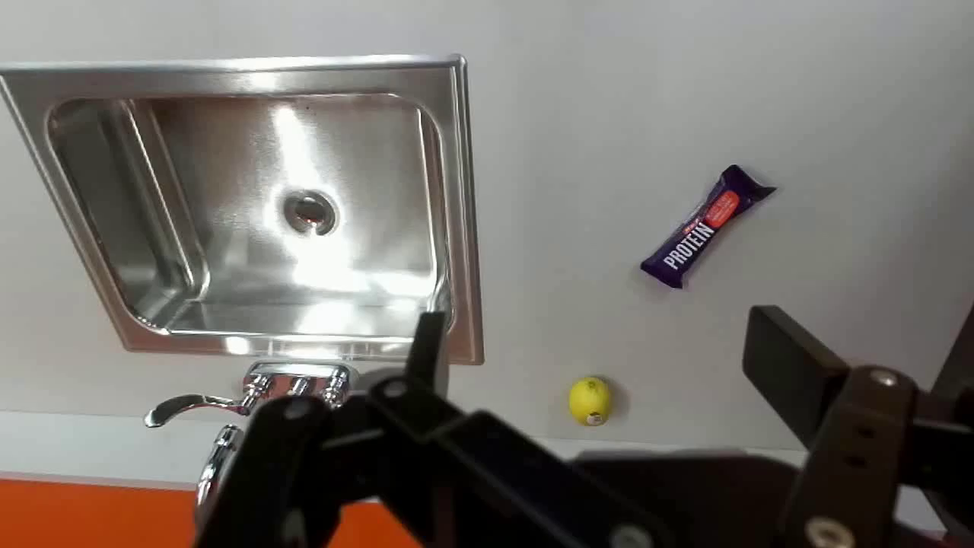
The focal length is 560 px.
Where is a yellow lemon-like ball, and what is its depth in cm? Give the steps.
Pixel: (591, 400)
Edge pixels: (590, 376), (590, 425)
Size in pixels = 425 - 376 = 49 px
Actual size: about 6.0 cm
Depth = focal length * actual size / size in pixels = 560 * 6.0 / 49 = 68.6 cm
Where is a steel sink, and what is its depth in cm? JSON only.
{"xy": [464, 227], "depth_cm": 59.7}
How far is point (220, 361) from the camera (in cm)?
74.5
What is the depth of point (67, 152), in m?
0.62
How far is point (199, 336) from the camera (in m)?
0.72
